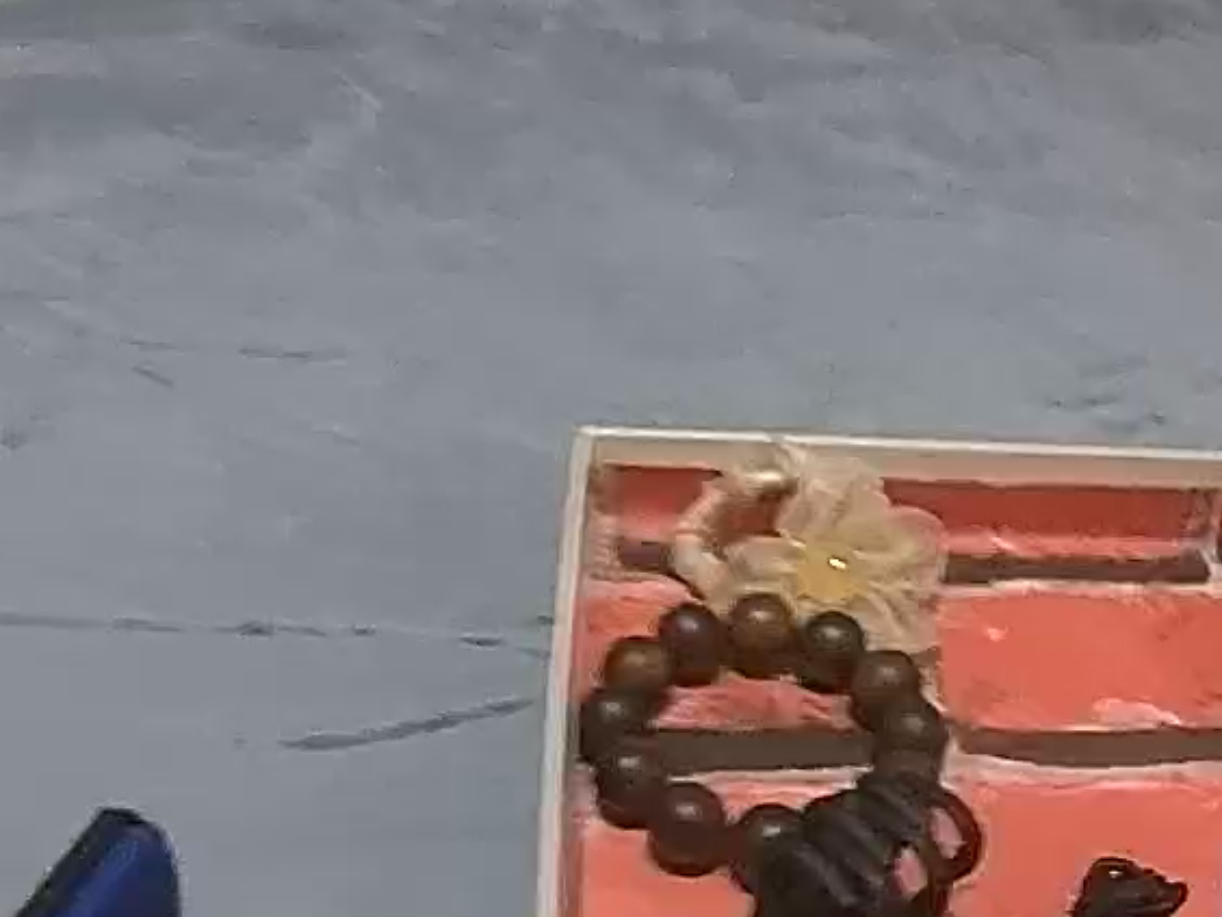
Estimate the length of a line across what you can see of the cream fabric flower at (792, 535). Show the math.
Actual span ≈ 7.7 cm
Opposite edges: (693, 511), (943, 572)
Apparent span = √((943 - 693)² + (572 - 511)²) = 257 px
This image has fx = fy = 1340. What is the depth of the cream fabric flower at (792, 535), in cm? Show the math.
Distance = focal length · actual span / apparent span = 1340 · 7.7 / 257 = 40.1 cm
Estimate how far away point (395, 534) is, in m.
0.407
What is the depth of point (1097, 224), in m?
0.678
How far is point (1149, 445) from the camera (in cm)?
48.6
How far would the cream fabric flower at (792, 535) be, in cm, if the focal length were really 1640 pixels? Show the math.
Distance = focal length · actual span / apparent span = 1640 · 7.7 / 257 = 49.1 cm
